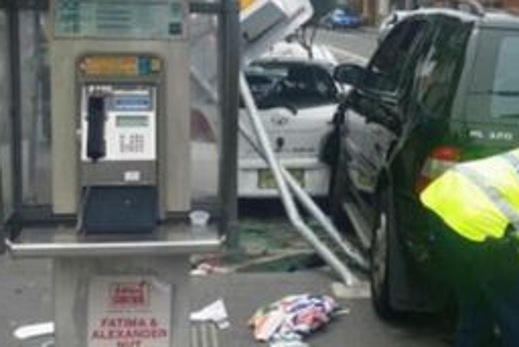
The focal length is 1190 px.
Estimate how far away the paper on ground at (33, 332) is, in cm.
623.6
